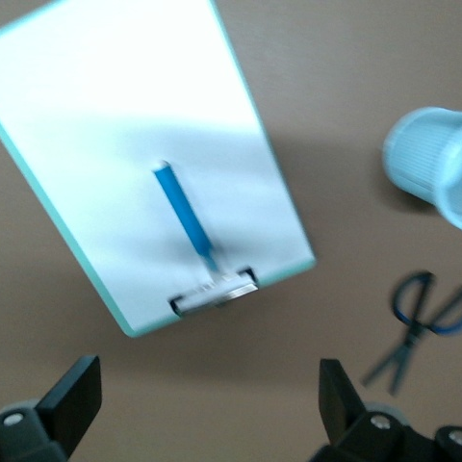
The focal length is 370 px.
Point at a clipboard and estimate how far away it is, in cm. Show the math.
Position in the image: (95, 90)
Edge pixels: (35, 193), (253, 107)
Span in pixels = √((253 - 35)² + (193 - 107)²) = 234 px
Physical span ≈ 22.1 cm
Depth = focal length × physical span / span in pixels = 370 × 22.1 / 234 = 34.9 cm
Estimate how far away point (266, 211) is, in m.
0.367
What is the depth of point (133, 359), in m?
0.424
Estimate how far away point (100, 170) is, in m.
0.348
